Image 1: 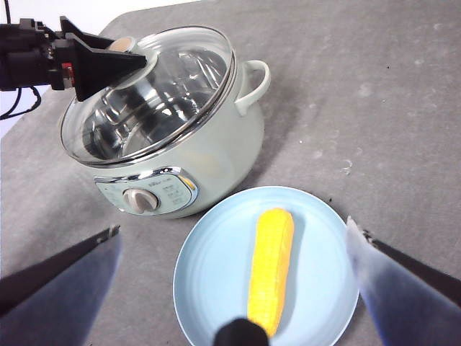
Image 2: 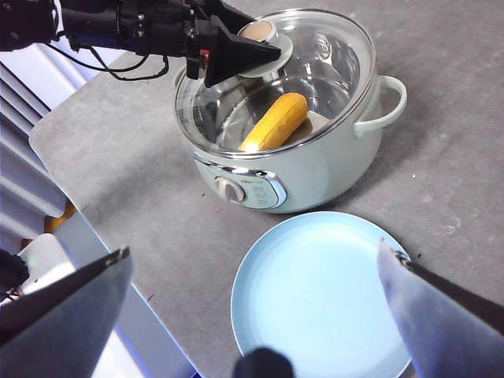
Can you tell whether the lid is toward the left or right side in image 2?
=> right
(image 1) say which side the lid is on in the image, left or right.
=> left
